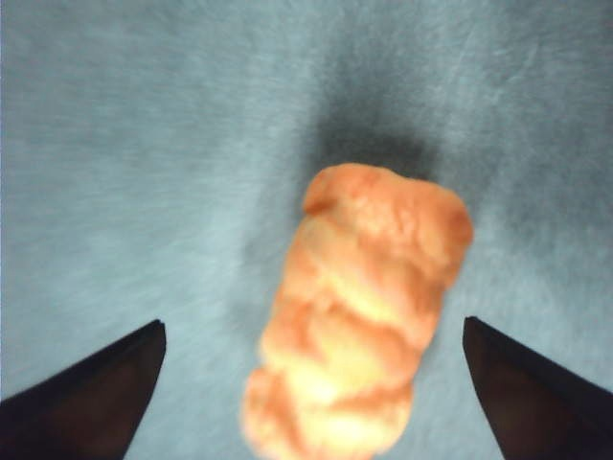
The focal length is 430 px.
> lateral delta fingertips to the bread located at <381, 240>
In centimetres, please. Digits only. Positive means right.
+1.8
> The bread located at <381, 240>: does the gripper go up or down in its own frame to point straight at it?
up
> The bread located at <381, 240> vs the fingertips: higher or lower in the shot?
higher
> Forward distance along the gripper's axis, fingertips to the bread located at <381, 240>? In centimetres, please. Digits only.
1.0
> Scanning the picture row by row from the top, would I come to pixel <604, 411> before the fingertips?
no
